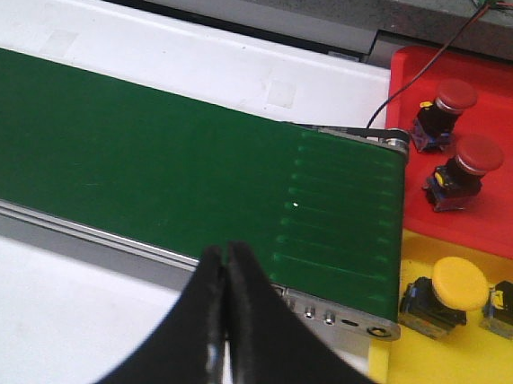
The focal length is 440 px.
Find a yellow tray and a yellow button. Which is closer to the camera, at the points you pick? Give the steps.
Yellow tray: at (468, 358), depth ~ 34.7 cm
Yellow button: at (451, 290), depth ~ 30.1 cm
Comparison: 30.1 < 34.7
Closer to the camera: yellow button
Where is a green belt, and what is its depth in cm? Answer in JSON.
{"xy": [163, 161], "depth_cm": 36.0}
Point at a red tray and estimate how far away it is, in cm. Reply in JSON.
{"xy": [477, 213], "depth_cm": 42.5}
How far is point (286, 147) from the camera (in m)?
0.375
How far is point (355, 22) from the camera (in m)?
0.508
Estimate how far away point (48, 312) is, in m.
0.353
